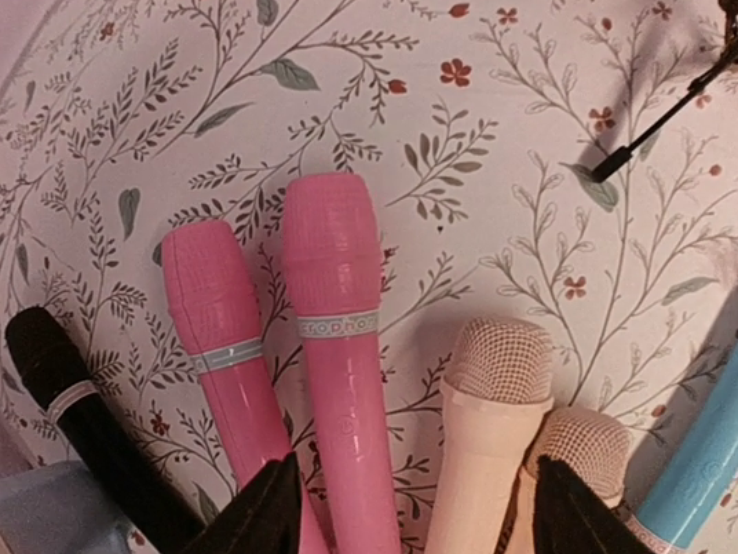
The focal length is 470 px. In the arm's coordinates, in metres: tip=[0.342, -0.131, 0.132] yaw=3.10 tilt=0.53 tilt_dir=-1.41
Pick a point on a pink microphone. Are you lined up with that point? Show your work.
Pink microphone: pixel (331, 232)
Going straight down, the gripper lands at: (442, 388)
Offset right in the image ≈ -0.047 m
Offset up in the image ≈ 0.064 m
Image right, in the arm's axes = (cos(yaw), sin(yaw)) = (cos(3.10), sin(3.10)) = (-0.999, 0.042)
Image up, in the arm's axes = (-sin(yaw), cos(yaw)) = (-0.042, -0.999)
Move = offset right * image right + offset up * image up = -0.047 * (-0.999, 0.042) + 0.064 * (-0.042, -0.999) = (0.044, -0.066) m
Goal = tip + move = (0.342, -0.131) + (0.044, -0.066) = (0.386, -0.197) m
Length of the move = sqrt(0.044^2 + (-0.066)^2) = 0.079 m
Lined up (within 0.02 m)? 0.079 >= 0.02, so no
